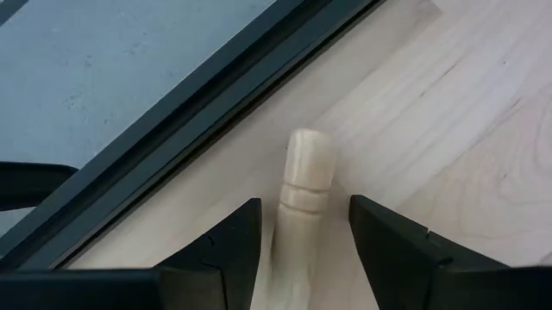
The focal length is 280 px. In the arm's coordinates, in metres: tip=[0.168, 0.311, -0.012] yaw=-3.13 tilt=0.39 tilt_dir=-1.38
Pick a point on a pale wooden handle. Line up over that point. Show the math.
Pale wooden handle: pixel (311, 151)
Going straight down, the gripper lands at: (304, 206)
Error right in the image: about 0.002 m
Error up in the image: about 0.020 m
Image right, in the arm's axes = (cos(yaw), sin(yaw)) = (cos(-3.13), sin(-3.13)) = (-1.000, -0.012)
Image up, in the arm's axes = (-sin(yaw), cos(yaw)) = (0.012, -1.000)
Move = error right * image right + error up * image up = 0.002 * (-1.000, -0.012) + 0.020 * (0.012, -1.000) = (-0.002, -0.020) m
Target = tip + move = (0.168, 0.311) + (-0.002, -0.020) = (0.166, 0.291) m
Distance to move = sqrt((-0.002)^2 + (-0.020)^2) = 0.02010 m
Lined up to begin with (within 0.02 m)? 0.02010 >= 0.02, so no
